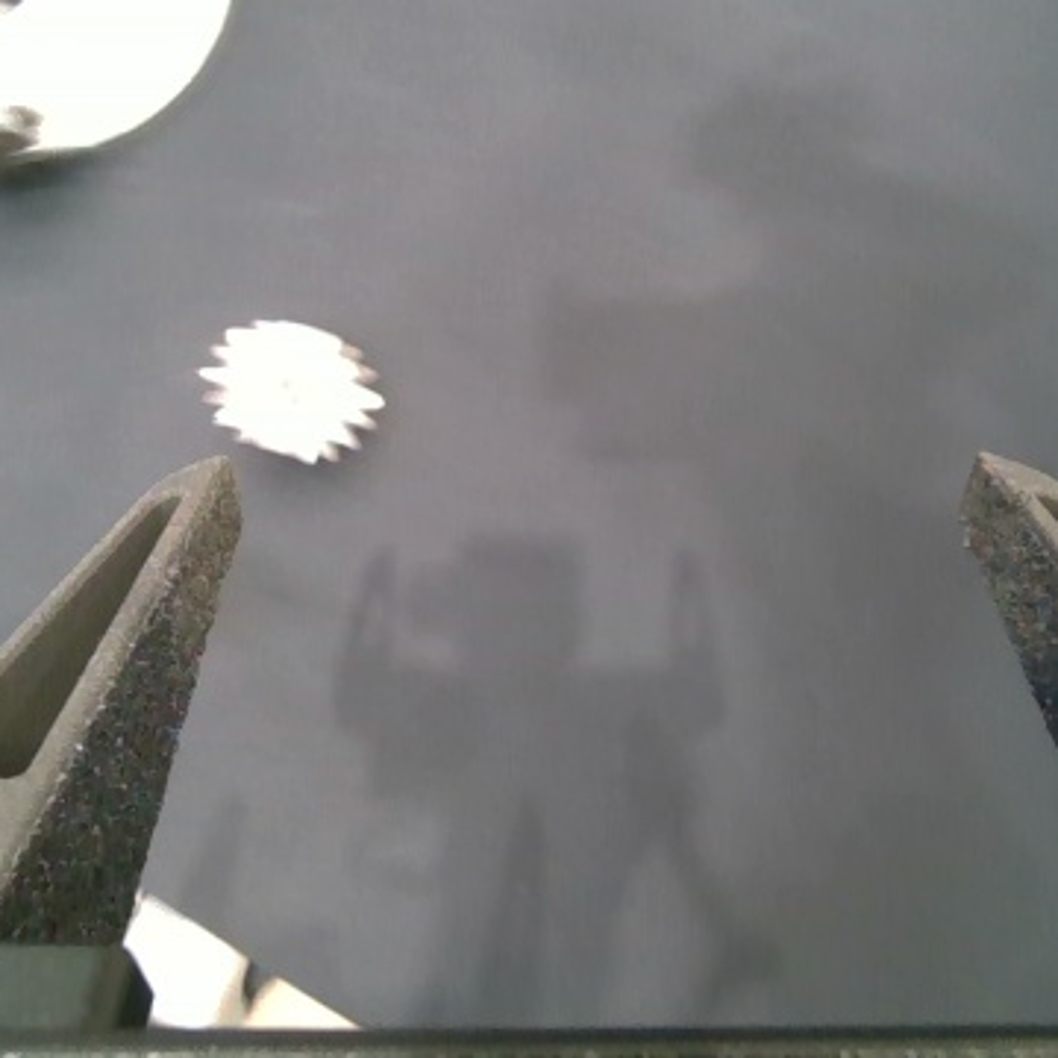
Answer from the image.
How far does the disc at (1, 60) sit from the smaller gear at (295, 389)? (Unit: mm)
Answer:
158
i wonder if the smaller gear at (295, 389) is wider than 30 millimeters
Answer:
yep
Compute the depth of the disc at (1, 60) in camera coordinates. (Unit: mm)
Answer:
322
